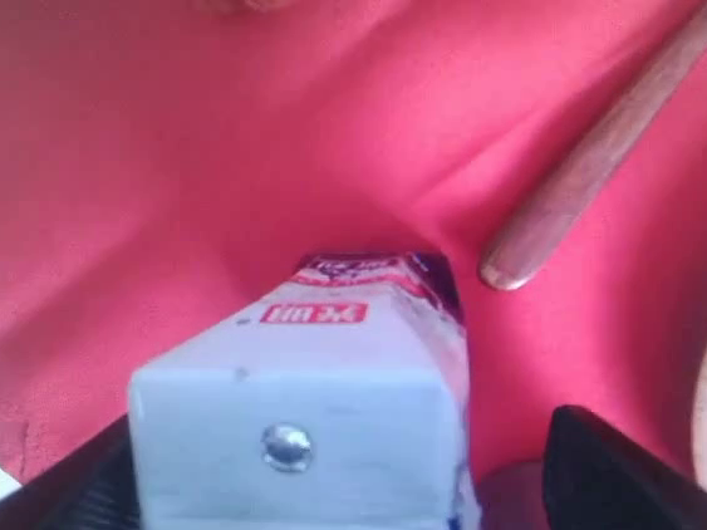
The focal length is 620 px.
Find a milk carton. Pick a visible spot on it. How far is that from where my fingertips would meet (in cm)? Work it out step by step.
Where the fingertips would meet: pixel (365, 450), depth ≈ 12.0 cm
Milk carton: pixel (324, 428), depth ≈ 8.1 cm
Forward = object depth - fingertip depth = 8.1 - 12.0 = -3.9 cm
Right of the fingertips ≈ -0.6 cm
Down from the fingertips ≈ -1.4 cm
Straight-line distance = √(forward² + right² + down²) = √((-3.9)² + (-0.6)² + (-1.4)²) = 4.2 cm
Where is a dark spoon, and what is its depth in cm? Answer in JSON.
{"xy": [599, 165], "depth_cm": 16.3}
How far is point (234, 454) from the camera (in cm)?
8.3
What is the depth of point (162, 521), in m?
0.086
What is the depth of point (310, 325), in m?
0.097
